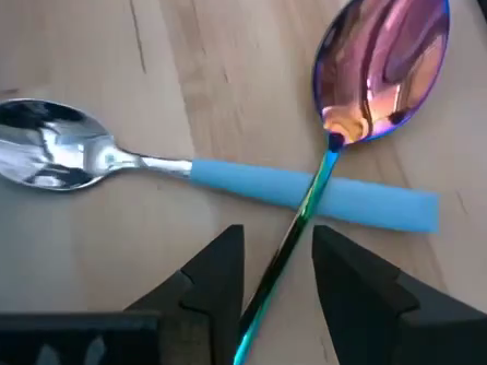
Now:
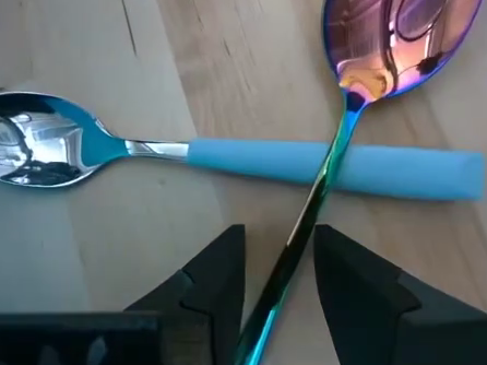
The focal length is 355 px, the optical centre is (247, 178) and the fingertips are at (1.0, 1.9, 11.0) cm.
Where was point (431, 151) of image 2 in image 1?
[396, 188]
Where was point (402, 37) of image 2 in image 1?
[376, 93]
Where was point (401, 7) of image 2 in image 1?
[377, 70]
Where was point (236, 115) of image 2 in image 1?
[231, 139]
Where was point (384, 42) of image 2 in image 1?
[363, 95]
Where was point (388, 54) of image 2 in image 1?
[365, 105]
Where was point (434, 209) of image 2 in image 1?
[395, 238]
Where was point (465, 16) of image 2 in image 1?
[425, 83]
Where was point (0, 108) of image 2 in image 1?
[18, 111]
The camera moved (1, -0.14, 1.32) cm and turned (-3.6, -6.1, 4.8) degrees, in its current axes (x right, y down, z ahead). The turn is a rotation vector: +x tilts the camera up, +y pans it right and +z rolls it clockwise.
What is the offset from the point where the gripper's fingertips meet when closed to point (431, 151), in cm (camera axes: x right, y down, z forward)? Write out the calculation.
In image 1: (396, 188)
Lens distortion: small, but the point shifts too little to triangulate reliably
Depth by eye ≈ 9.9 cm
Right of the camera = (x - centre x) × depth / focal length = (431 - 247) × 9.9 / 355 = 5.1 cm
Down from the camera = (y - centre y) × depth / focal length = (151 - 178) × 9.9 / 355 = -0.8 cm
From the fingertips = (right, down, depth) - fingertips = (5.1, -0.8, 9.9) - (1.0, 1.9, 11.0) = (4.1, -2.7, -1.1) cm
Between the fingers? no
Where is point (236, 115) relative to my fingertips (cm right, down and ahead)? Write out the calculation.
In image 1: (231, 139)
Lens distortion: small
With the camera's turn undone = (231, 139) rotated by (3.6, 6.1, -4.8) degrees = (265, 116)
Parallax in x = 265 - 236 = 29 px
Pixels from centre = 265 - 247 = 18 px
Depth = (focal length × move right - pixels from centre × move ahead) / parallax = (355 × 1 - 18 × 1.32) / 29 = (355 - 23.76) / 29 = 331.24 / 29 = 11.4 cm
Right of the camera = (x - centre x) × depth / focal length = (236 - 247) × 11.4 / 355 = -0.4 cm
Down from the camera = (y - centre y) × depth / focal length = (115 - 178) × 11.4 / 355 = -2.0 cm
From the fingertips = (right, down, depth) - fingertips = (-0.4, -2.0, 11.4) - (1.0, 1.9, 11.0) = (-1.4, -3.9, 0.4) cm
Between the fingers? no
